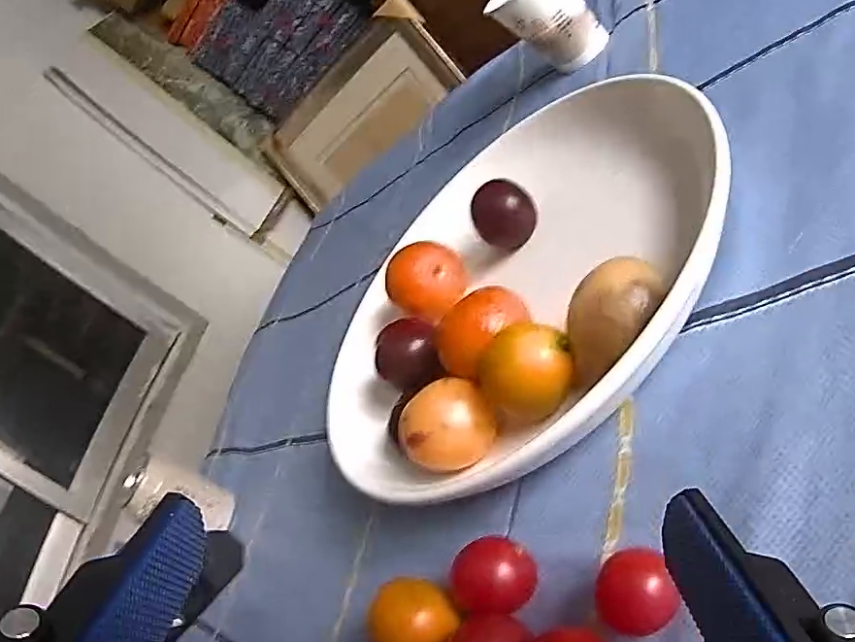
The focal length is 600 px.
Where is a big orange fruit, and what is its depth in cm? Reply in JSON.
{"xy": [526, 364], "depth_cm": 21.8}
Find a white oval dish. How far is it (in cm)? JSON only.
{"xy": [623, 167], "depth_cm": 30.0}
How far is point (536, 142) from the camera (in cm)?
36.2
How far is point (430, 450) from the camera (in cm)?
24.1
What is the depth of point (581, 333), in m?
0.211
